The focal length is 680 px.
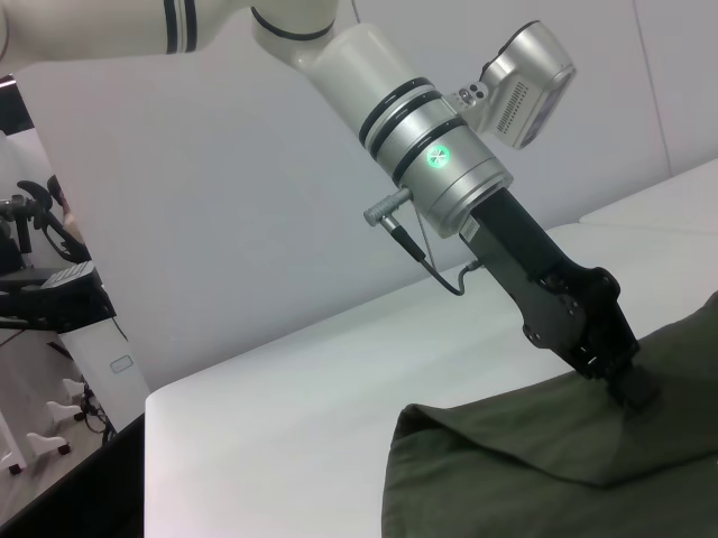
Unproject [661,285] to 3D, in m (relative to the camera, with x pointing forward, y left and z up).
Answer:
(0.612, -0.264, -0.013)

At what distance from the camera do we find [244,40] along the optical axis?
0.821 m

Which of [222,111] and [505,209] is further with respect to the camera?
[222,111]

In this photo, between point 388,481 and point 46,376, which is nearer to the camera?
point 388,481

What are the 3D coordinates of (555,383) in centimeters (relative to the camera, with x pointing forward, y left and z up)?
(45.7, -12.7, -7.6)

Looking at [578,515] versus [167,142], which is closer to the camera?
[578,515]

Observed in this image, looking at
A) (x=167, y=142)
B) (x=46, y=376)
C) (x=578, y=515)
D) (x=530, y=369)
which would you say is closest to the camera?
(x=578, y=515)

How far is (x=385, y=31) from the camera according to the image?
870 millimetres

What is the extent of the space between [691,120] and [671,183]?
0.407 ft

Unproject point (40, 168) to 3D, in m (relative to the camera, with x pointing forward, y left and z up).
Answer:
(5.316, 2.515, 0.795)

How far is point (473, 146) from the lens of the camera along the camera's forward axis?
17.18 inches

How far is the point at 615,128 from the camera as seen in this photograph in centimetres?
97.6

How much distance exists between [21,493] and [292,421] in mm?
2688

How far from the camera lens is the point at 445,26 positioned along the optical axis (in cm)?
88.9

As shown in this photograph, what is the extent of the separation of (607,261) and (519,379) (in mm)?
259

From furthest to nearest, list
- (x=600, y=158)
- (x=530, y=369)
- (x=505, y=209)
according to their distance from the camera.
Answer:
(x=600, y=158)
(x=530, y=369)
(x=505, y=209)

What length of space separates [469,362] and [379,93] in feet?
0.838

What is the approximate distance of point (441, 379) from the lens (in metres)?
0.574

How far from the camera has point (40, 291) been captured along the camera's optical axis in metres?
1.622

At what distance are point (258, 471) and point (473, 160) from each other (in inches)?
11.14

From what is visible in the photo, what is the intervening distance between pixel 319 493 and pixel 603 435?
18.8 centimetres

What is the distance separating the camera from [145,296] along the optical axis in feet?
2.742

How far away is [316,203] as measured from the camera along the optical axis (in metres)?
0.876
